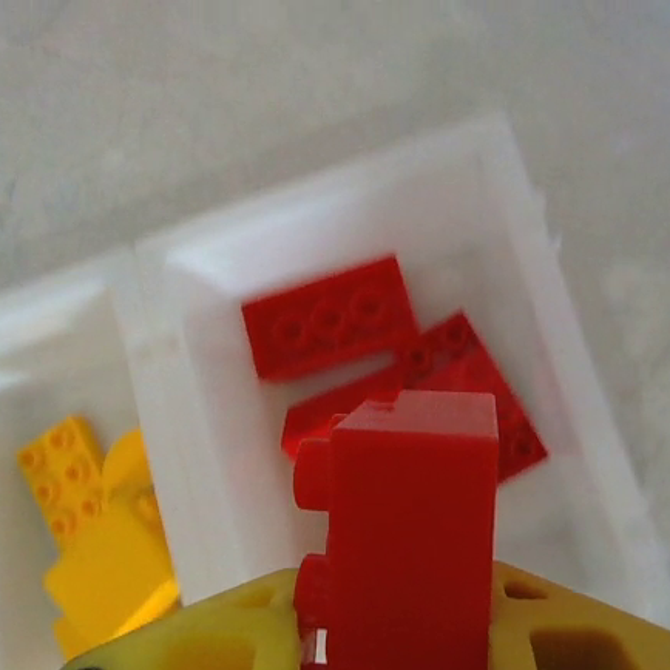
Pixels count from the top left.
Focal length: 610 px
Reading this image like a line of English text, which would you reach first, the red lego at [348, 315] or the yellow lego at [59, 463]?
the yellow lego

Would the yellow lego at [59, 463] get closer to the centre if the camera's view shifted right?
no

